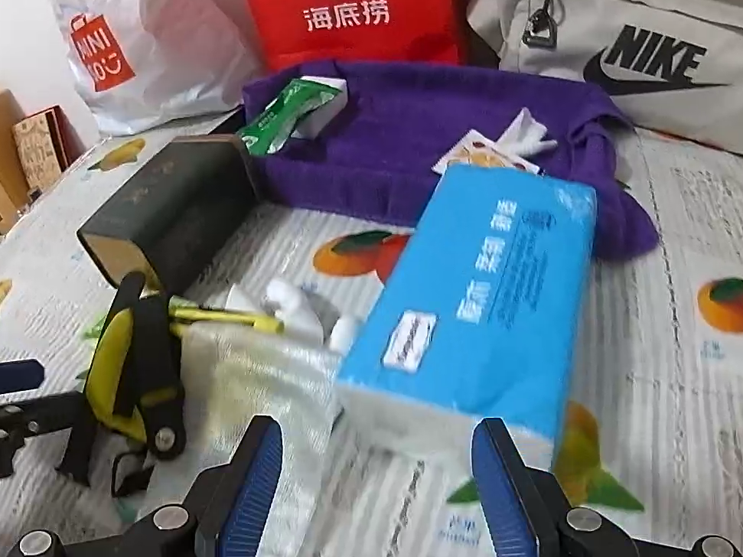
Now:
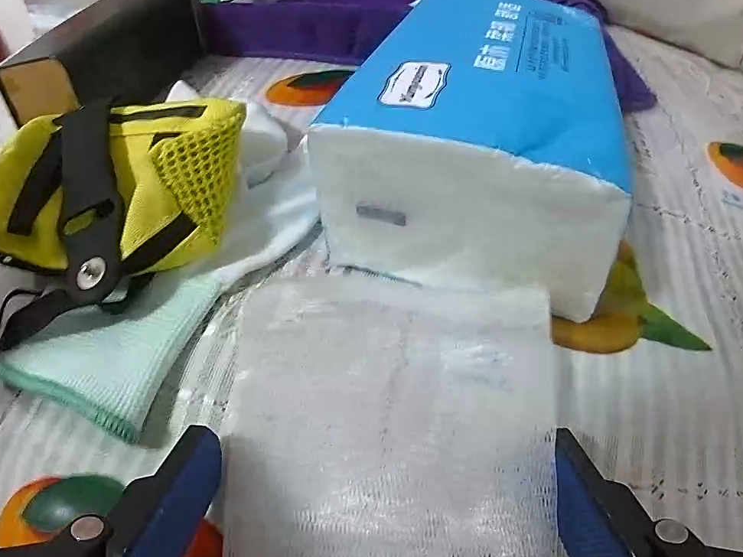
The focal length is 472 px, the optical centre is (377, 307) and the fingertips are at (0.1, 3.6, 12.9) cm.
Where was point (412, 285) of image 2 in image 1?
[416, 466]
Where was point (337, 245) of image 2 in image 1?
[361, 432]
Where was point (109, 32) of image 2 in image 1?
[172, 210]
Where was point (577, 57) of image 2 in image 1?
[550, 282]
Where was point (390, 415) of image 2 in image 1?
out of view
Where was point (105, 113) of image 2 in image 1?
[172, 315]
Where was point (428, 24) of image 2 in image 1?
[430, 248]
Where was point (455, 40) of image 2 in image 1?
[447, 276]
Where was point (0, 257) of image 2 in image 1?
[104, 426]
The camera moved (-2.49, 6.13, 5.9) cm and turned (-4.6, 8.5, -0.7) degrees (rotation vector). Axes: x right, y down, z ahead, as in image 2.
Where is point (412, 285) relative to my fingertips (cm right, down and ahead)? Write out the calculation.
Match in image 1: (416, 466)
Lens distortion: small
Without the rotation = (416, 466) rotated by (4.6, -8.5, 0.7) degrees = (344, 425)
Disparity in y = 425 − 285 = 140 px
Pixels from centre = 425 − 307 = 118 px
Depth = (focal length × move down − pixels from centre × move ahead) / disparity = (472 × 6.13 − 118 × 5.9) / 140 = (2893.36 − 696.2) / 140 = 2197.16 / 140 = 15.7 cm
Right of the camera = (x − centre x) × depth / focal length = (412 − 377) × 15.7 / 472 = 1.2 cm
Down from the camera = (y − centre y) × depth / focal length = (285 − 307) × 15.7 / 472 = -0.7 cm
From the fingertips = (right, down, depth) − fingertips = (1.2, -0.7, 15.7) − (0.1, 3.6, 12.9) = (1.1, -4.3, 2.8) cm
If I closed now, would that point be between the fingertips? no
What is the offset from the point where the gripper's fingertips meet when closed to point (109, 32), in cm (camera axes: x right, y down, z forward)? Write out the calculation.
Match in image 1: (172, 210)
Lens distortion: too large to triangulate
Depth by eye ≈ 19.1 cm
Right of the camera ≈ -14.4 cm
Down from the camera ≈ -14.8 cm
From the fingertips = (right, down, depth) − fingertips = (-14.4, -14.8, 19.1) − (0.1, 3.6, 12.9) = (-14.5, -18.4, 6.2) cm
If I closed now, would that point be between the fingertips? no
